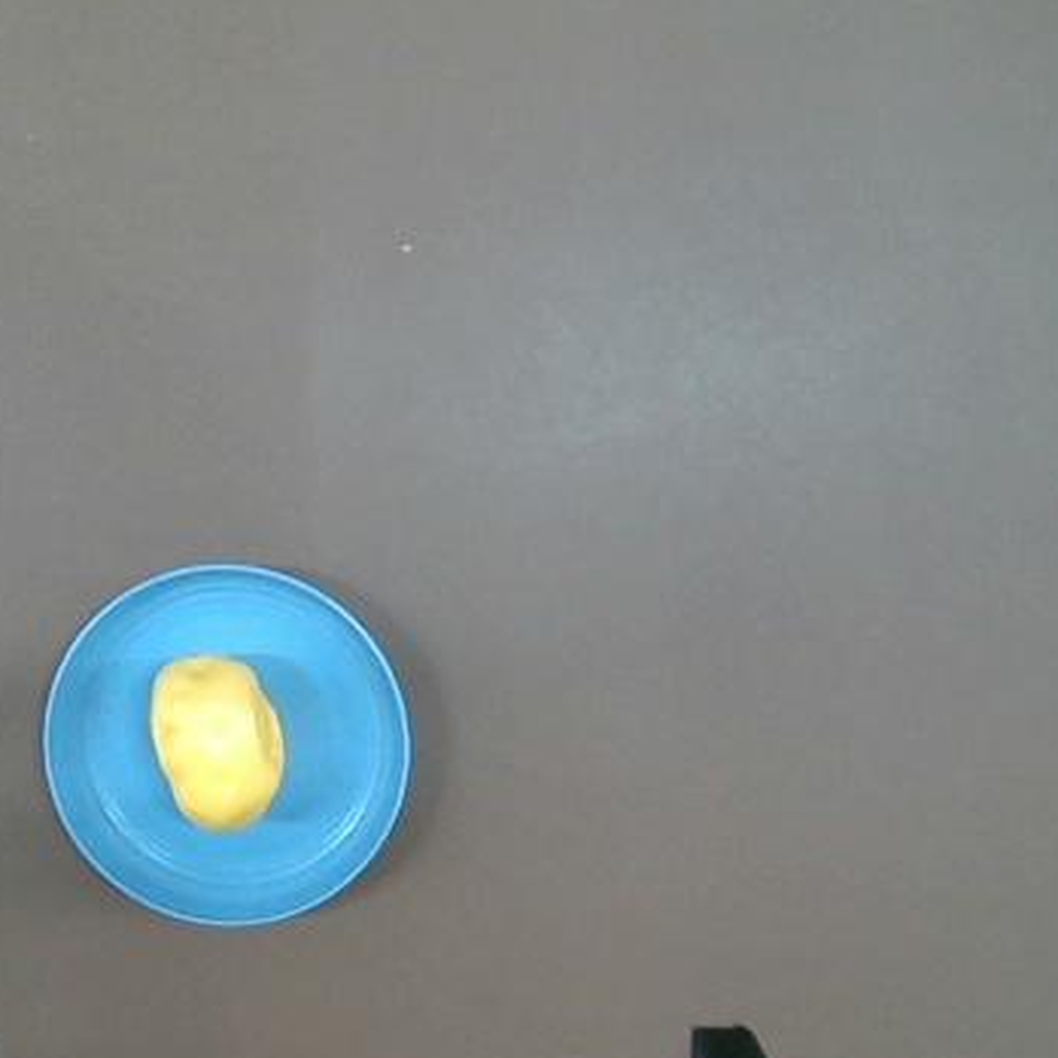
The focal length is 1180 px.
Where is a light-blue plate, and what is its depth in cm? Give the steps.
Position in the image: (326, 676)
Edges: (44, 746), (408, 746)
Apparent size = 408 - 44 = 364 px
Real size: about 19.9 cm
Distance = focal length * real size / apparent size = 1180 * 19.9 / 364 = 64.5 cm
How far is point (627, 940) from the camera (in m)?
0.657
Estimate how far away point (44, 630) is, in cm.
64.9
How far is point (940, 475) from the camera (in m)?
0.623
